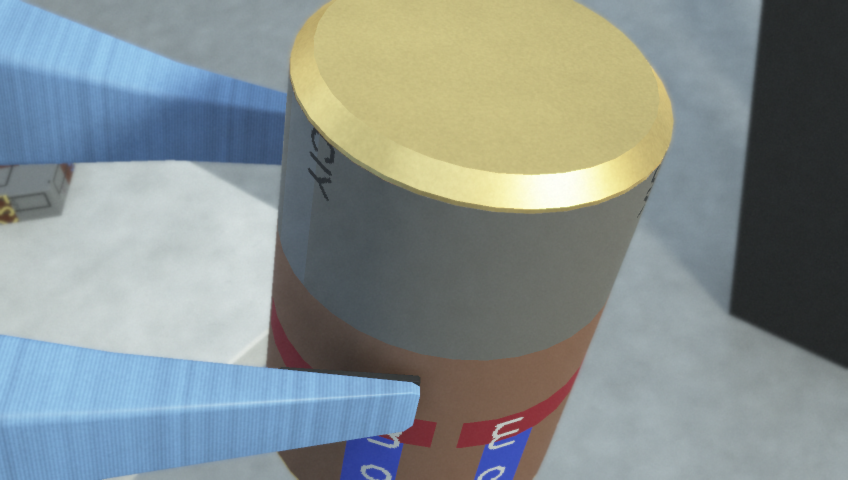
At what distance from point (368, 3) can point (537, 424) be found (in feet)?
0.317

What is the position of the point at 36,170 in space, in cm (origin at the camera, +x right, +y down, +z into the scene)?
(-31.2, -5.6, 84.4)

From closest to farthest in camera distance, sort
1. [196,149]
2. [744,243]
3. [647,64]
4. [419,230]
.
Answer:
1. [419,230]
2. [647,64]
3. [196,149]
4. [744,243]

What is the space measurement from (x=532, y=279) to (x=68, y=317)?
634 mm

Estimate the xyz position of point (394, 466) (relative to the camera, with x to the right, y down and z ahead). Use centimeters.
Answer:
(-0.6, 4.9, 22.6)

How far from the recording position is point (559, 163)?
0.178 meters

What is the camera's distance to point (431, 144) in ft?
0.580

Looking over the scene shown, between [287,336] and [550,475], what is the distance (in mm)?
1423

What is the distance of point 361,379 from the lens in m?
0.199

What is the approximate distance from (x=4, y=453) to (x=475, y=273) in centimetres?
8.7

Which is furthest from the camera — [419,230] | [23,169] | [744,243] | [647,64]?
[744,243]

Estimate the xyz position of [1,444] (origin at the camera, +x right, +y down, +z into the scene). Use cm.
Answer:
(-7.2, 3.5, 17.8)

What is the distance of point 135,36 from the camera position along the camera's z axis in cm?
270.6

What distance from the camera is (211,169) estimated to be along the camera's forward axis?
225.3 cm

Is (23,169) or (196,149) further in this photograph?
(23,169)

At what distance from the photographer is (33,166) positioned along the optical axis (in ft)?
2.785

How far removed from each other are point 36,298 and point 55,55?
0.575 m

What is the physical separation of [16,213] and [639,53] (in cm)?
73.0

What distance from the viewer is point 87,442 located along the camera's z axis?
185mm

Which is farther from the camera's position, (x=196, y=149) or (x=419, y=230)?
(x=196, y=149)

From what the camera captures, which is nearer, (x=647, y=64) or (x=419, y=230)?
(x=419, y=230)

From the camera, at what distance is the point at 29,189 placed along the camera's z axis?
0.827 meters

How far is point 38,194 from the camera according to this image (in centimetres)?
82.7
